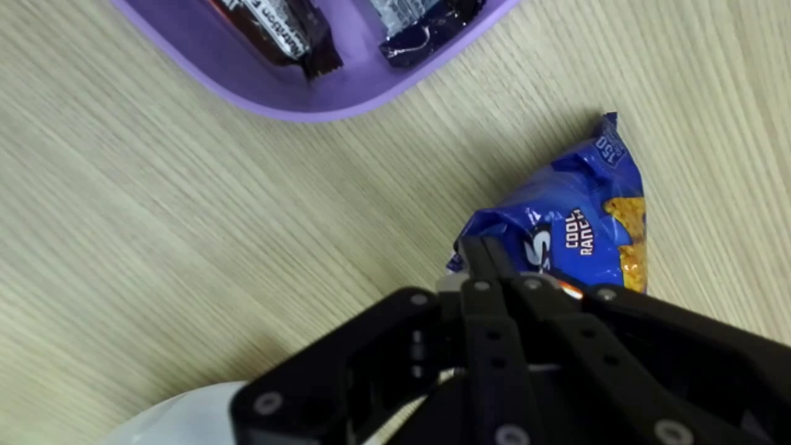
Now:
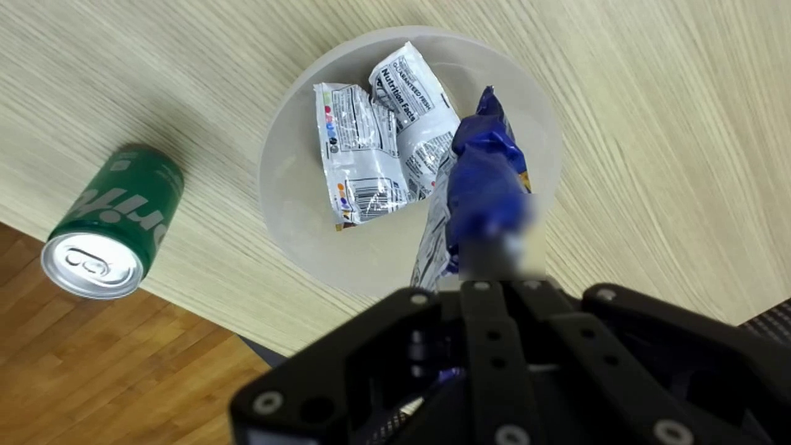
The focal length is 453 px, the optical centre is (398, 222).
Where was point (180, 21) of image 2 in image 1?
out of view
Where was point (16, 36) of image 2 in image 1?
out of view
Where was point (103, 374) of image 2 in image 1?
out of view
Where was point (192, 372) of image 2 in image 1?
out of view
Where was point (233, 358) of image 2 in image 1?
out of view
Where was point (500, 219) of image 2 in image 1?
moved
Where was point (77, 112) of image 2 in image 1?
out of view
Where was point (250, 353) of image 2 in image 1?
out of view
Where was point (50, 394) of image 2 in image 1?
out of view
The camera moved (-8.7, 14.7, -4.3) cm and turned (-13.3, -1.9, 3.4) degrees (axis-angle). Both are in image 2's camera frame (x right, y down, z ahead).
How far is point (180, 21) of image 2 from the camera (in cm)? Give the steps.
In image 1: out of view, so can't triangulate
Depth by eye ≈ 29.4 cm
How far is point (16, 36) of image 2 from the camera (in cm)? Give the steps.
In image 1: out of view, so can't triangulate
Depth by eye ≈ 28.8 cm
